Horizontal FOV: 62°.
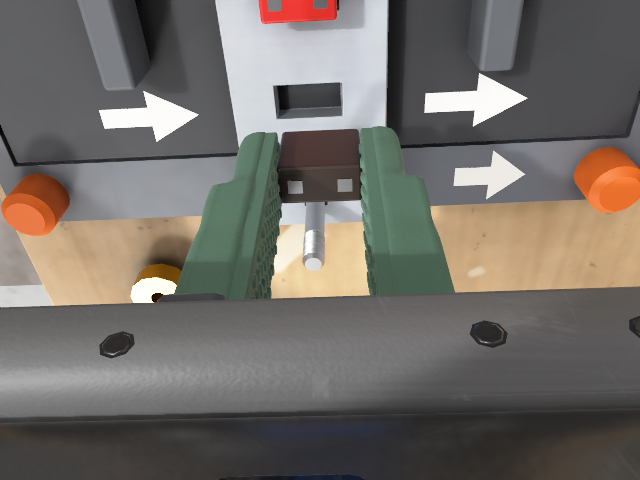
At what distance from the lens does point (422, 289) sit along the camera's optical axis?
9.7cm

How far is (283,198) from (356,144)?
0.088ft

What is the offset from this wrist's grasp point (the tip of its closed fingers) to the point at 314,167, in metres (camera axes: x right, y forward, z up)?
(-0.002, -0.014, -0.004)

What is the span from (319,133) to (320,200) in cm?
2.3

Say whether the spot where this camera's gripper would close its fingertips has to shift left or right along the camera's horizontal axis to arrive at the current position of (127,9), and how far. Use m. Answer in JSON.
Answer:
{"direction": "left", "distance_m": 0.066}

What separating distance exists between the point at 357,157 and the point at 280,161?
22 mm

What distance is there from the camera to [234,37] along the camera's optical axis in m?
0.186

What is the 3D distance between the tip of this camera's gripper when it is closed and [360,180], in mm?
18

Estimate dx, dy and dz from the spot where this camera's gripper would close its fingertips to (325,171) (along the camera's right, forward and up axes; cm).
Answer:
(0.1, -1.4, -0.5)

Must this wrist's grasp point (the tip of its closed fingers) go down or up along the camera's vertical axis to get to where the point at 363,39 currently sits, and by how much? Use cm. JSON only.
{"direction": "up", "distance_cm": 4.5}

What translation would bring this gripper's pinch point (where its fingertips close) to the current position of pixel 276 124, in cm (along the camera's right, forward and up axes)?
(-1.7, 4.3, 2.0)

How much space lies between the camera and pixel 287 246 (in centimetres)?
28.1

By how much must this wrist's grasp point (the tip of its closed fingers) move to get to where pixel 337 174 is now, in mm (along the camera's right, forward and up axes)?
(5, -13, -6)

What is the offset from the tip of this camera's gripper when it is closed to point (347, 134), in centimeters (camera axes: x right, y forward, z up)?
(0.8, 0.0, 0.8)

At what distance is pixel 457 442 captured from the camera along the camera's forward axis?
0.058 metres

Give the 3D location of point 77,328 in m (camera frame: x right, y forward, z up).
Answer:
(-0.035, 0.077, -0.013)

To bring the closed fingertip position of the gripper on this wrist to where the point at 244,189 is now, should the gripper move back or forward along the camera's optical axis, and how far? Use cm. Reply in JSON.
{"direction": "back", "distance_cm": 3.3}

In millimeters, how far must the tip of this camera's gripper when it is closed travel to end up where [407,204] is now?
49

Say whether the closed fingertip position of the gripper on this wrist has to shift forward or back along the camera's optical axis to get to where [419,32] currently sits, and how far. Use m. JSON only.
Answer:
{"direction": "forward", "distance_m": 0.035}

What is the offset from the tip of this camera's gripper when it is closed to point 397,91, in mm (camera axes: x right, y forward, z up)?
(30, 48, 34)
